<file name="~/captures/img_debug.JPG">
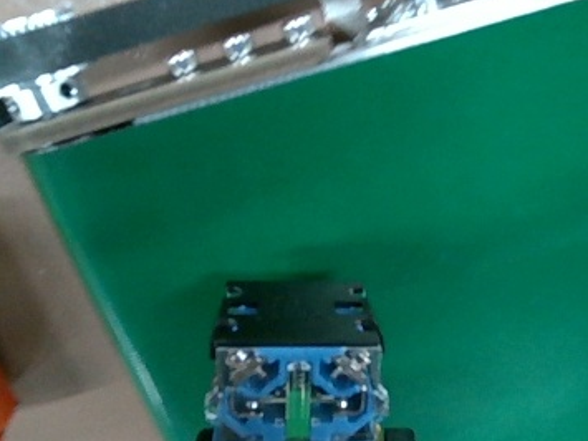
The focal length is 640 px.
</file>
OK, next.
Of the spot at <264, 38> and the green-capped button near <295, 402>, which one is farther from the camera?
The spot at <264, 38>.
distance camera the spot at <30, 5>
Approx. 20.7cm.
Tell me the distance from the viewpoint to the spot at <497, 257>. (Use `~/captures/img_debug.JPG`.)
Approx. 16.9cm.
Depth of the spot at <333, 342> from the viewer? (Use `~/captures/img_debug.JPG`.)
Approx. 12.6cm.
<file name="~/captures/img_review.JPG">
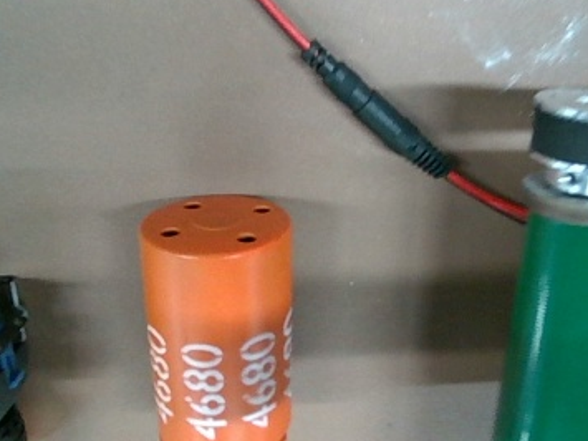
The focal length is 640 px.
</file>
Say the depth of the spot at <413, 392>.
Approx. 25.2cm.
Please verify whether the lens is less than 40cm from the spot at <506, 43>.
Yes.
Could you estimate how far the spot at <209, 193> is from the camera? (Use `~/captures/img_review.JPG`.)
Approx. 21.6cm.
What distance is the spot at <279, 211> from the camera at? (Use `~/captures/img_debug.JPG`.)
Approx. 16.3cm.
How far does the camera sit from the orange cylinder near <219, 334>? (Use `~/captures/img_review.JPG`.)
Approx. 18.8cm.
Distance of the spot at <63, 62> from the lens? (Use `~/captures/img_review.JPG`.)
Approx. 19.8cm.
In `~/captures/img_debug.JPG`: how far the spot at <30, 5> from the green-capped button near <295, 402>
Approx. 15.4cm.
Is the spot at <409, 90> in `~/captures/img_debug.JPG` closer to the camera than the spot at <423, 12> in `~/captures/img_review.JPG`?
Yes.
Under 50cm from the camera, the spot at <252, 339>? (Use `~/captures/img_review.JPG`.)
Yes.
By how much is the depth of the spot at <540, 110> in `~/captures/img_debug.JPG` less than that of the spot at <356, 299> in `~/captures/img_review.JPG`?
7.9cm.
